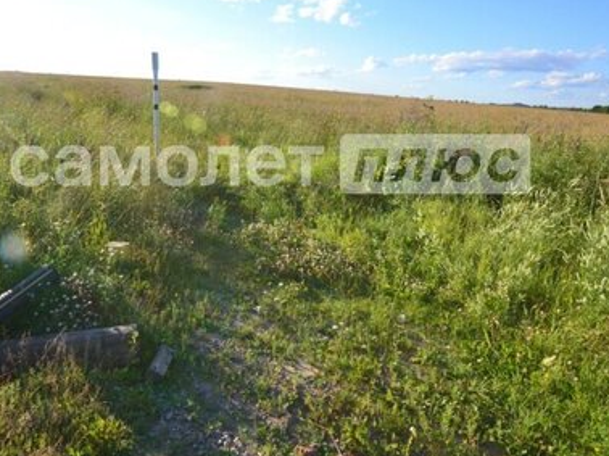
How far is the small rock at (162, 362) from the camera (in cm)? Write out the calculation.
Endpoints: (168, 345), (154, 376)
True size: about 22.2 cm
Apparent size = sqrt((168 - 154)^2 + (376 - 345)^2) = 34 px
Focal length: about 480 px
Distance from the camera = focal length * true size / apparent size = 480 * 22.2 / 34 = 313.4 cm
